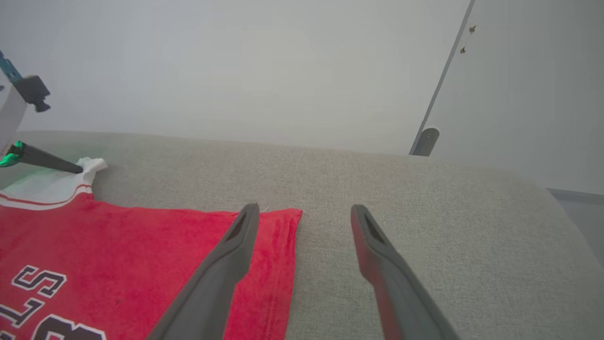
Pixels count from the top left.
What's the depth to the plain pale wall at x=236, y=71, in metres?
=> 0.483 metres
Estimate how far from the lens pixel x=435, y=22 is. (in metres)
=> 0.376 metres
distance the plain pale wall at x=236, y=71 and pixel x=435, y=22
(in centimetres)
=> 37.6 centimetres
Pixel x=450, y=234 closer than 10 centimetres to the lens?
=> nope
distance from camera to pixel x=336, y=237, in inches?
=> 10.0 inches
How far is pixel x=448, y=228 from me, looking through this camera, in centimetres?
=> 26.5 centimetres
